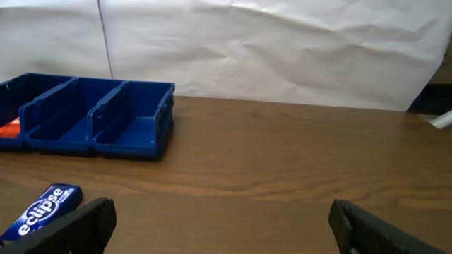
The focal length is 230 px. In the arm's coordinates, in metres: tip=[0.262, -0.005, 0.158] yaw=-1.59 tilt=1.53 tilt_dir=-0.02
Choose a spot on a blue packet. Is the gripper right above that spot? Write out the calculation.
Blue packet: at (42, 207)
Going straight down, the gripper lands: below the image
Offset right in the image ≈ -0.184 m
Offset up in the image ≈ 0.090 m
Image right, in the arm's axes = (cos(yaw), sin(yaw)) = (cos(-1.59), sin(-1.59)) = (-0.019, -1.000)
Image up, in the arm's axes = (-sin(yaw), cos(yaw)) = (1.000, -0.019)
Move = offset right * image right + offset up * image up = -0.184 * (-0.019, -1.000) + 0.090 * (1.000, -0.019) = (0.093, 0.182) m
Target = tip + move = (0.262, -0.005) + (0.093, 0.182) = (0.355, 0.177) m
Distance to move = sqrt(0.093^2 + 0.182^2) = 0.204 m
Lined up (within 0.02 m)? 0.204 >= 0.02, so no
